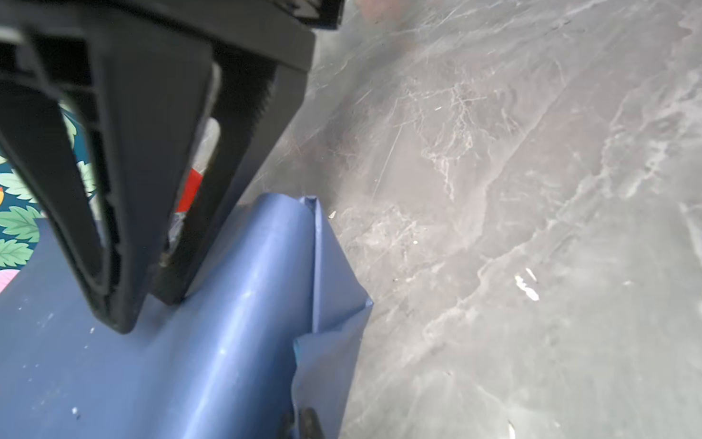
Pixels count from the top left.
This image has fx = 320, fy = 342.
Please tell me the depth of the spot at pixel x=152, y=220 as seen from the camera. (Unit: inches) approximately 2.5 inches
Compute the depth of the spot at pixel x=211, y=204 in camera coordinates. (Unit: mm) approximately 86 millimeters
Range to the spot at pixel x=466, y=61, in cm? approximately 25.9 centimeters
